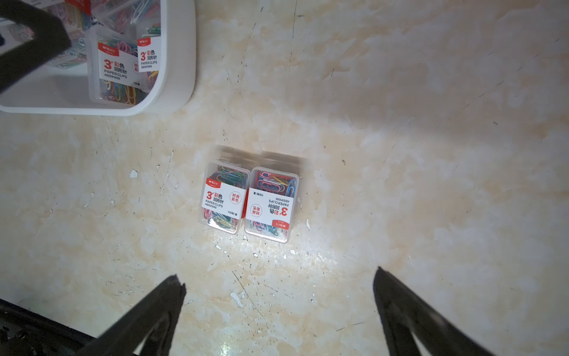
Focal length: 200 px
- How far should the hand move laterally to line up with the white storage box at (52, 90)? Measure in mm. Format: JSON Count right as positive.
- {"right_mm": -310}
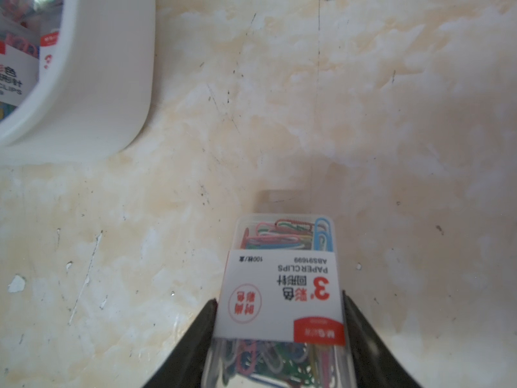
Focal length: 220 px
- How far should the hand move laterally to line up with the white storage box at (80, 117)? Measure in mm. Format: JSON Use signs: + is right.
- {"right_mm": -89}
